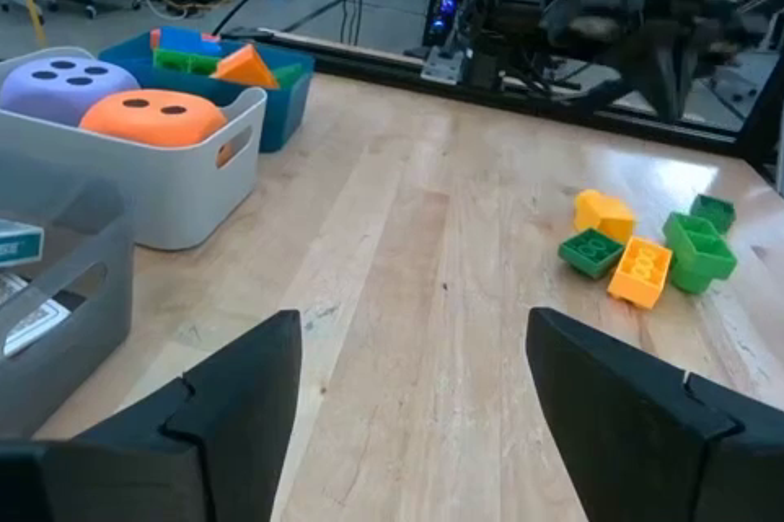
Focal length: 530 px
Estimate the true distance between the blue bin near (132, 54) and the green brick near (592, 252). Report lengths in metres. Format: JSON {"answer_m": 0.462}
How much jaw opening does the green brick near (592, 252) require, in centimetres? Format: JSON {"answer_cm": 3.7}
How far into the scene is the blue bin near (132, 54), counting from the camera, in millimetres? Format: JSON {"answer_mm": 518}
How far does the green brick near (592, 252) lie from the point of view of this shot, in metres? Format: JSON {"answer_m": 0.410}
